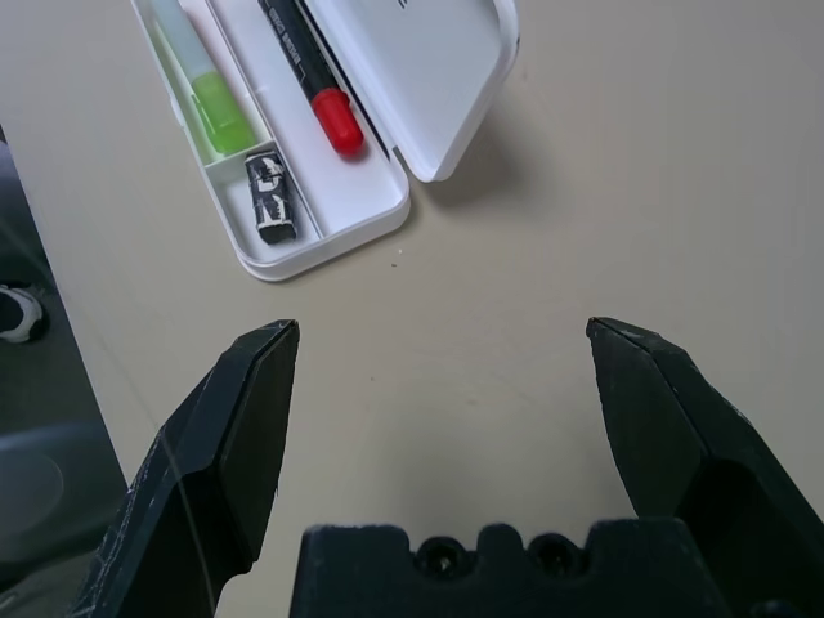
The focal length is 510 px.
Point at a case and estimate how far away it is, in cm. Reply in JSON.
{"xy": [421, 67], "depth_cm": 21.7}
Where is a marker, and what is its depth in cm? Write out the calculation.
Location: (330, 102)
Endpoints: (299, 82), (328, 67)
Apparent size = √((328 − 299)² + (82 − 67)²) = 33 px
Real size ≈ 1.7 cm
Depth = focal length × real size ÷ apparent size = 510 × 1.7 ÷ 33 = 26.3 cm
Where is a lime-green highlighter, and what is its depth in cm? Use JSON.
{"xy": [229, 134], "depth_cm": 23.9}
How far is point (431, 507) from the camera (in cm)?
20.1
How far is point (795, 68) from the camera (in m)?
0.26
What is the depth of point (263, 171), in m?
0.24
